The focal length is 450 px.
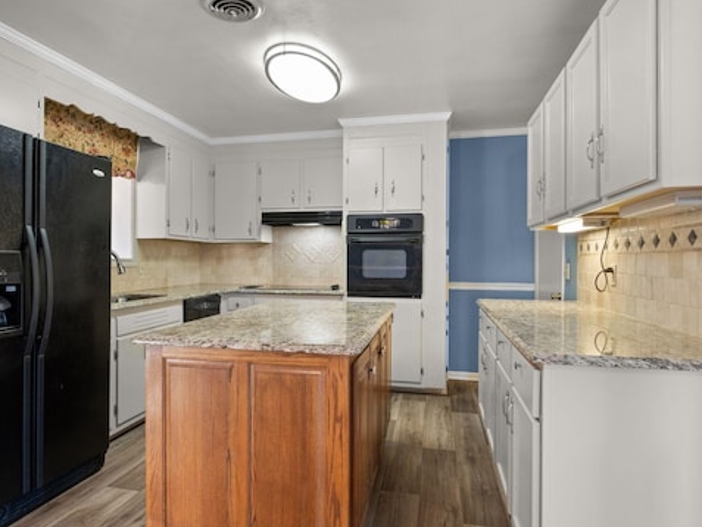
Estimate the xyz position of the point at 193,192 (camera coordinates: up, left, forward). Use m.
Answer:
(0.70, 1.56, 4.41)

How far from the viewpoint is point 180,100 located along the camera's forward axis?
3.59m

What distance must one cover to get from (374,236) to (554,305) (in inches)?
63.6

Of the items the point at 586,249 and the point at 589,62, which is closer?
the point at 589,62

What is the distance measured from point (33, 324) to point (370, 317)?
159 centimetres

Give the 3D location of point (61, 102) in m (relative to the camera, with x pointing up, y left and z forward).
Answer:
(1.03, 1.86, 2.81)

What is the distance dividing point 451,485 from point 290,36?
8.65ft

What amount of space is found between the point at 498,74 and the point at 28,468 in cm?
355

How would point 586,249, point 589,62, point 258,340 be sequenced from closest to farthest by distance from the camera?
point 258,340 < point 589,62 < point 586,249

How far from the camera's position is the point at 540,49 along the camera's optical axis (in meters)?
2.81

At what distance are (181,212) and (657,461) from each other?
3.91 meters

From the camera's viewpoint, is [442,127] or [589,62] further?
[442,127]

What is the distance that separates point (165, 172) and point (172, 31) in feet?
5.61

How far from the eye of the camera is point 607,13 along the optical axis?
1770 mm

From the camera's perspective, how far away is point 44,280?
2.09m

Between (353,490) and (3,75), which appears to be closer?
(353,490)

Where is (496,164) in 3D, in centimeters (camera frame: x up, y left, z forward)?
(98, -143, 456)

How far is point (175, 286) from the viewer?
4.58 meters

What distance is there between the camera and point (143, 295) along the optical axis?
12.0ft

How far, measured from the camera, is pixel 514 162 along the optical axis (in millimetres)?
4542

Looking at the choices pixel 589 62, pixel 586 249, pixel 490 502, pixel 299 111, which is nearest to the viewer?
pixel 589 62

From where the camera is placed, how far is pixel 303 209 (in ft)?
15.1

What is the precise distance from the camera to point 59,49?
2.65 m
